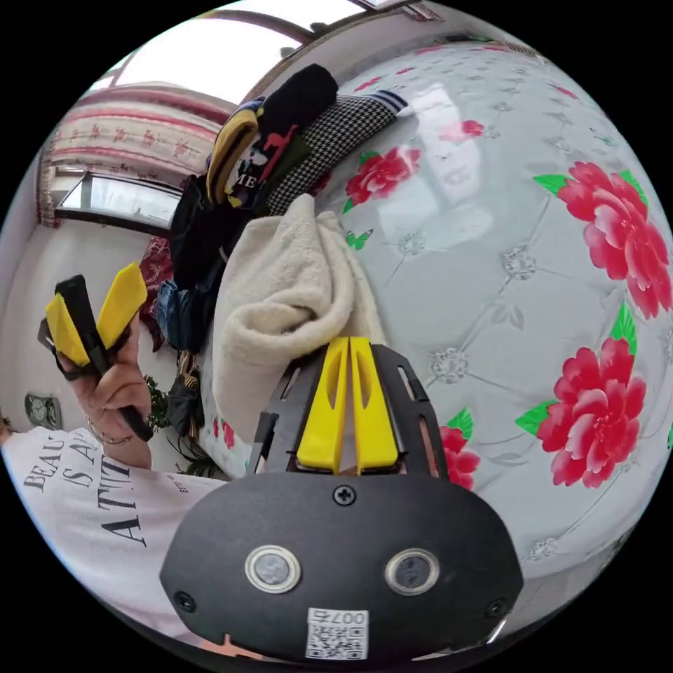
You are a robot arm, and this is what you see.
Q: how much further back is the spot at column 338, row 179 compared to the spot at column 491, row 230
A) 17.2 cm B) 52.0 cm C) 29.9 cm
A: A
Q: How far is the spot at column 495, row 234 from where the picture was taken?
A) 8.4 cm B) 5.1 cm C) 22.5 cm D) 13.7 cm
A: D
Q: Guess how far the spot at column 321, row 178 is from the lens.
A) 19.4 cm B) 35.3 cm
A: B
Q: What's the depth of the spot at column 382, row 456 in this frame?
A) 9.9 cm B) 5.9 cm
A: B
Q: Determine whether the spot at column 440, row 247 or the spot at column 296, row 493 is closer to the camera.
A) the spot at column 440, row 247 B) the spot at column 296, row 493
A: B
